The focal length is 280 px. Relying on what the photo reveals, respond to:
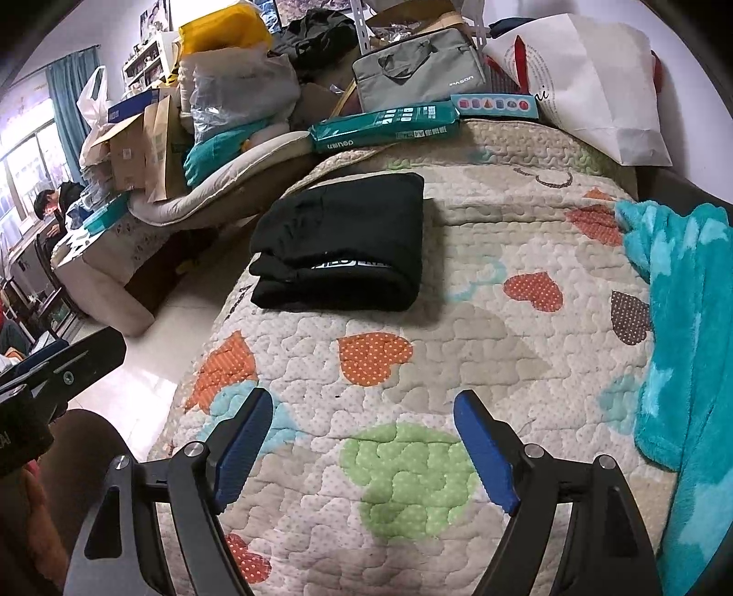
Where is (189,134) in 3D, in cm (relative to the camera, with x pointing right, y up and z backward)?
(-57.3, 60.3, -65.6)

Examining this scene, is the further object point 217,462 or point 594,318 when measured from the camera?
point 594,318

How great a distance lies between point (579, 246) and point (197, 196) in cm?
77.3

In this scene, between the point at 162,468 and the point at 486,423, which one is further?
the point at 486,423

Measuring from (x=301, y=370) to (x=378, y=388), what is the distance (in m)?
0.066

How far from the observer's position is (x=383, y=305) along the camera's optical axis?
25.1 cm

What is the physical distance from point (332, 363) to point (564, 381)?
0.622ft

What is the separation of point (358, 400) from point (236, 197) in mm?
572

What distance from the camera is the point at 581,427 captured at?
0.143 metres

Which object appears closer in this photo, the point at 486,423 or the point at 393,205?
the point at 486,423

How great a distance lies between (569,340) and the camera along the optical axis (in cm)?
19.6

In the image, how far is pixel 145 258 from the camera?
3.030ft

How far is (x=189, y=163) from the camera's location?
21.87 inches

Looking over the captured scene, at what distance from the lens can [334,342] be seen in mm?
245

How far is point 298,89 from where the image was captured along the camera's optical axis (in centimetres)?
65.2

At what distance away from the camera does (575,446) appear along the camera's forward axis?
0.444 feet

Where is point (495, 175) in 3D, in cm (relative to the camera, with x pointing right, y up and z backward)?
(23.2, 24.4, -40.6)
